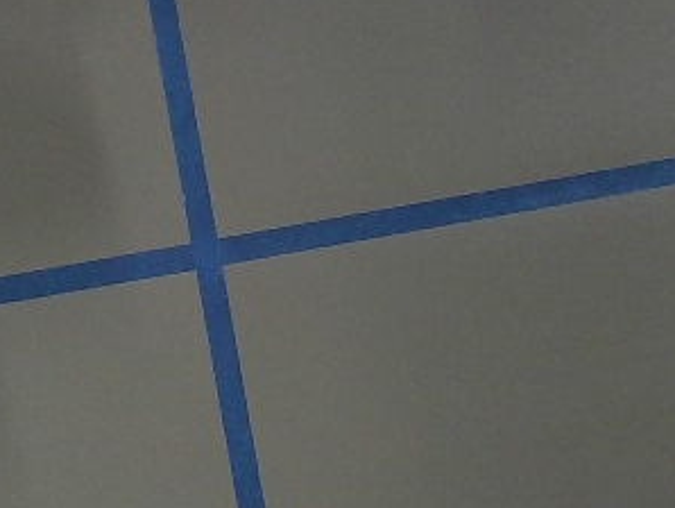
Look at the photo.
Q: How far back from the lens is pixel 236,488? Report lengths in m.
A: 0.385 m
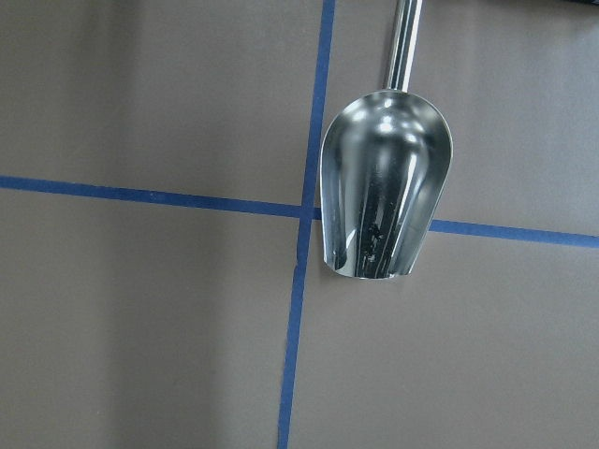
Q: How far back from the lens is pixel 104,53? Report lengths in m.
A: 0.342 m
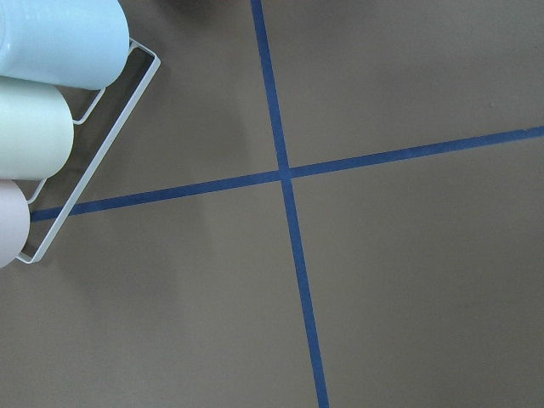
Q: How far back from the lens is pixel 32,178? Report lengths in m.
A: 0.290 m
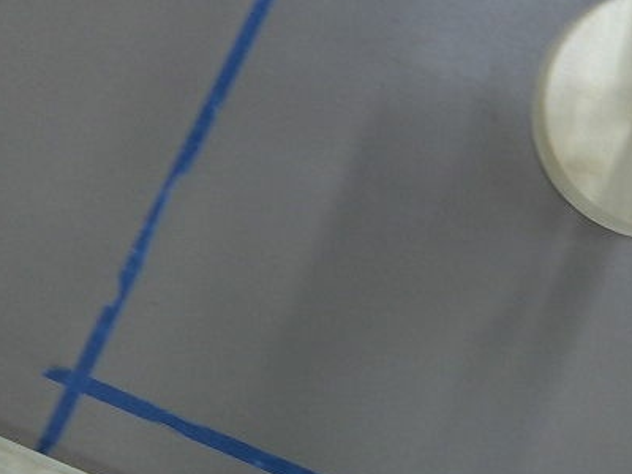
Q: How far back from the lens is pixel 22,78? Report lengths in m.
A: 0.429 m
